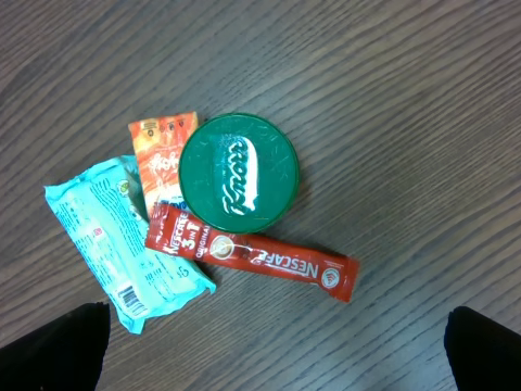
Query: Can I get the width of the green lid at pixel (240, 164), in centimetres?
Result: about 6.6 centimetres
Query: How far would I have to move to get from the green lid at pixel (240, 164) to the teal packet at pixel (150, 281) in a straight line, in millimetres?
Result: about 130 millimetres
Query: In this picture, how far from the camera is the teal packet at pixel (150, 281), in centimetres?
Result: about 26.0 centimetres
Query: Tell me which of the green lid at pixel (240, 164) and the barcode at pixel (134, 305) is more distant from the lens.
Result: the barcode
